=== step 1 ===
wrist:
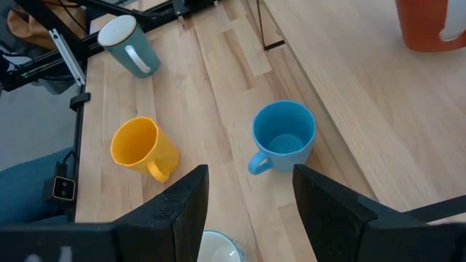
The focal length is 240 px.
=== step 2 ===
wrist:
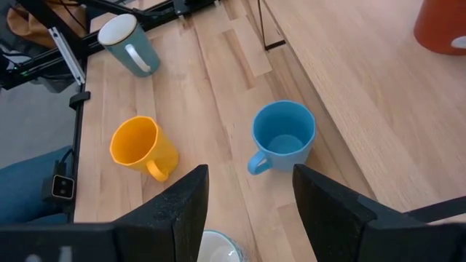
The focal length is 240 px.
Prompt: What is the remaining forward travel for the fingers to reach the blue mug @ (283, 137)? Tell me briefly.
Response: About 0.292 m, forward only.

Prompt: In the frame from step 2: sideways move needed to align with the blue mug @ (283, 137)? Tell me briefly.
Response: 0.082 m to the right, roughly.

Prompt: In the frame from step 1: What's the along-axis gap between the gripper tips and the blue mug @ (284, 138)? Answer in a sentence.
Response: I'd say 0.292 m.

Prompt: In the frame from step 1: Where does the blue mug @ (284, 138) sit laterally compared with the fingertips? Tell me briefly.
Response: Roughly 0.084 m to the right.

